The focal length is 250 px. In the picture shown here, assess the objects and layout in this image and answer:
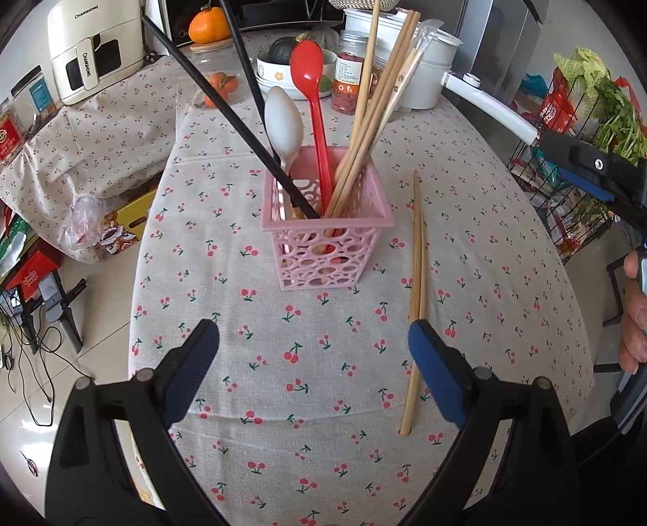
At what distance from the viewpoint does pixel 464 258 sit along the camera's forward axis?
246 millimetres

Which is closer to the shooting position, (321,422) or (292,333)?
(321,422)

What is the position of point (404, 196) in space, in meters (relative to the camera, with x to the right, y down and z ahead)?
(0.114, -0.072, 0.286)

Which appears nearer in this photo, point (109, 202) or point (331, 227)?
point (331, 227)

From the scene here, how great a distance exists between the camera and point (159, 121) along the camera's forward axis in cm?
43.4

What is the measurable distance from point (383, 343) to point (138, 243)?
0.67 meters

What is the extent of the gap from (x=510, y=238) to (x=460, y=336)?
0.18m

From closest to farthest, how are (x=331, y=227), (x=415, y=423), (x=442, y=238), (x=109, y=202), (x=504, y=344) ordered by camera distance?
(x=331, y=227)
(x=415, y=423)
(x=504, y=344)
(x=442, y=238)
(x=109, y=202)

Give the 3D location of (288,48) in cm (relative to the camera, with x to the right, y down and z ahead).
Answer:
(-4.0, -35.4, 31.7)

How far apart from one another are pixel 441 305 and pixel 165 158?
62.4 centimetres

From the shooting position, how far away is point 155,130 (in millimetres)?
443

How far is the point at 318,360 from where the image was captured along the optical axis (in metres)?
0.19

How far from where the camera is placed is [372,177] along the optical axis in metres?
0.16

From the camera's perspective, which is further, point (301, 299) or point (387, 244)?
point (387, 244)

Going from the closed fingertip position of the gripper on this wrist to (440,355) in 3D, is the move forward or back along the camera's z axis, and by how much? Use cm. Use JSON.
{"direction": "back", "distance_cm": 5.3}

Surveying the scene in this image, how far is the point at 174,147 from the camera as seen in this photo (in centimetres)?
31.2

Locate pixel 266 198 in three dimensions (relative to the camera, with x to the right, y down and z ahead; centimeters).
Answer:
(-2.7, -3.3, 14.3)

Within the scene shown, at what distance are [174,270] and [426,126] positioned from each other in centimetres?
45.8

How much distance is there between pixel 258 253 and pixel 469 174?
1.106 feet

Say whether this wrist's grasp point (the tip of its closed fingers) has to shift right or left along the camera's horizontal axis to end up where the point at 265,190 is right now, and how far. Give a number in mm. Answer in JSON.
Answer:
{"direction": "left", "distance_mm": 28}

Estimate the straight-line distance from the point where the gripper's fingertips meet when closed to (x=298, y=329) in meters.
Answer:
0.08

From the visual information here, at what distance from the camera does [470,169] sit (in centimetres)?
33.1

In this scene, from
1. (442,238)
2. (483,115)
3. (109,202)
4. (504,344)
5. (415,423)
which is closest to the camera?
(415,423)

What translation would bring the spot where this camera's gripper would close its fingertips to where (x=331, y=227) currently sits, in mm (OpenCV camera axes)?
(11, -50, 5)

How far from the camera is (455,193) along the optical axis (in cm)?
29.9

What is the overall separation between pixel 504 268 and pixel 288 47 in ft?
1.55

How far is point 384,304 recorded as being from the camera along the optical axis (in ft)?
0.71
